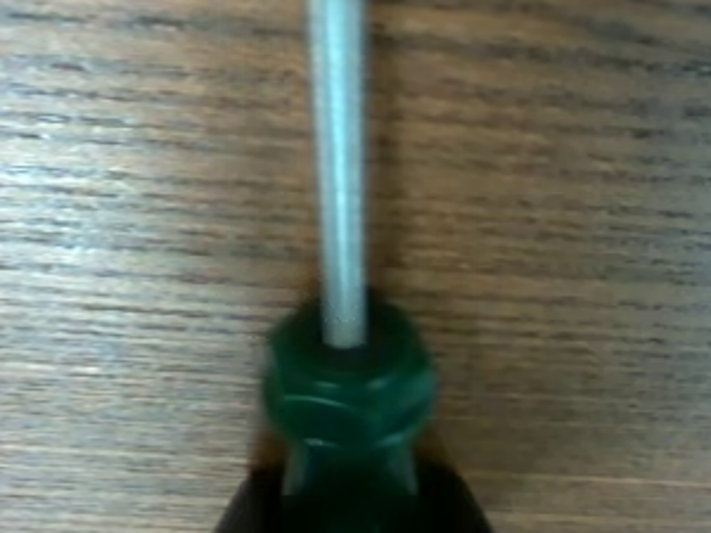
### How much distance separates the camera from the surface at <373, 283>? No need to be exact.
about 75 mm

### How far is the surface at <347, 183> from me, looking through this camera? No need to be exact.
about 67 mm

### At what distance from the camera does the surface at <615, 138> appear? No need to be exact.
about 65 mm

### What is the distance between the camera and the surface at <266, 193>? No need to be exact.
about 70 mm

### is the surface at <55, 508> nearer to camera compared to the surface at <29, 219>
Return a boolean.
false

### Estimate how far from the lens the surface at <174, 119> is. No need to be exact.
about 66 mm

